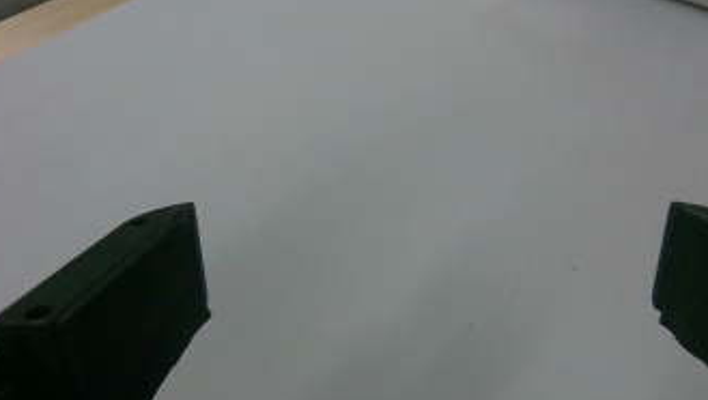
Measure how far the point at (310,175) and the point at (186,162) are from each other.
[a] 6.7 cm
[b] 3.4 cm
[a] 6.7 cm

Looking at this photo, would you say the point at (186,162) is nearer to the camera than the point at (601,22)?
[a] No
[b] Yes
[b] Yes

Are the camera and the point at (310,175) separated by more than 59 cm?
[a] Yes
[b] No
[b] No

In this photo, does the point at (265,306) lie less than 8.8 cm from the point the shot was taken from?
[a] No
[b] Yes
[a] No

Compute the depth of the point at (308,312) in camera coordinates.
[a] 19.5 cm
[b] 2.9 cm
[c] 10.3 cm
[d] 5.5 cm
[a] 19.5 cm

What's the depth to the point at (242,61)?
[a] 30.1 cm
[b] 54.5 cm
[a] 30.1 cm

